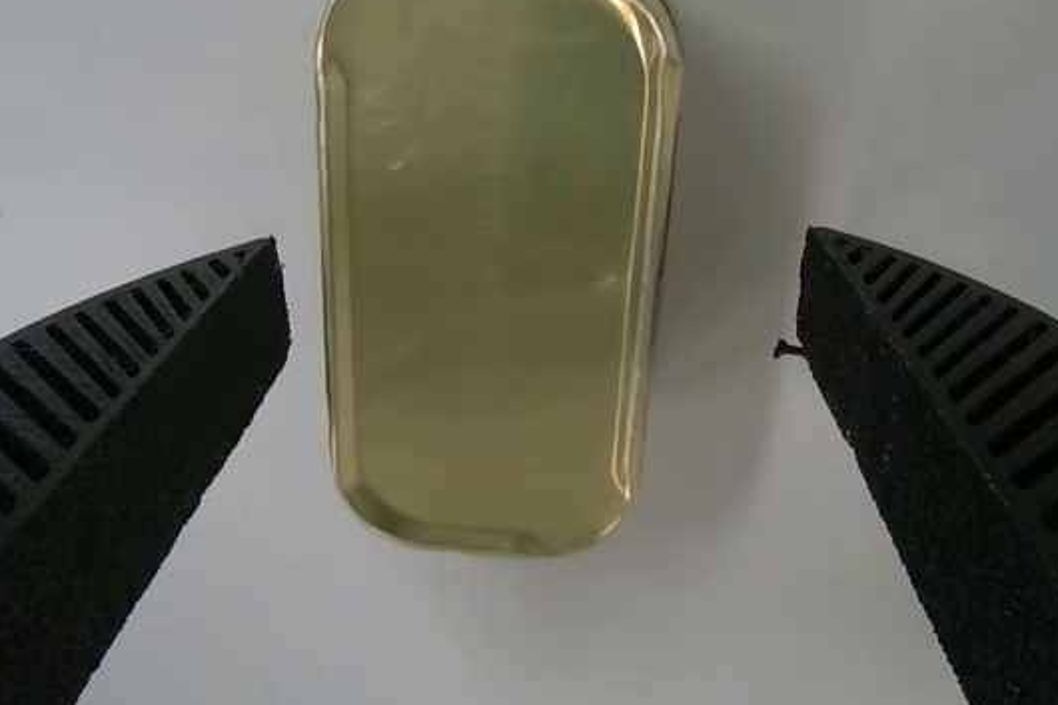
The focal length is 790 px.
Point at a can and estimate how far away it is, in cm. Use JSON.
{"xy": [498, 80], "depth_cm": 10.9}
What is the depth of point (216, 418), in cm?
10.3
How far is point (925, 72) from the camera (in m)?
0.160
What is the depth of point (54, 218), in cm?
17.9
